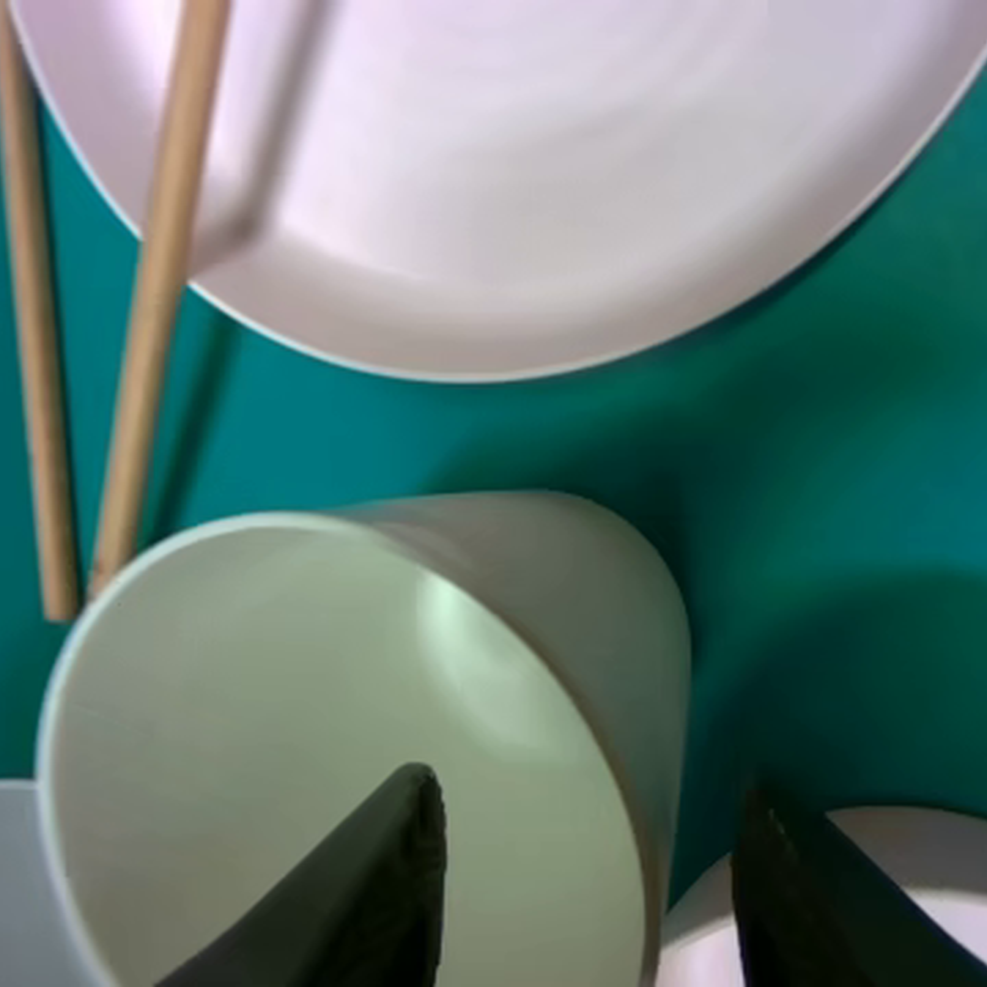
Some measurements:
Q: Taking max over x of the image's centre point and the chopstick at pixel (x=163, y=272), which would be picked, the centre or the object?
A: The centre
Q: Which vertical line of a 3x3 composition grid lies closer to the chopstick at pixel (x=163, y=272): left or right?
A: Left
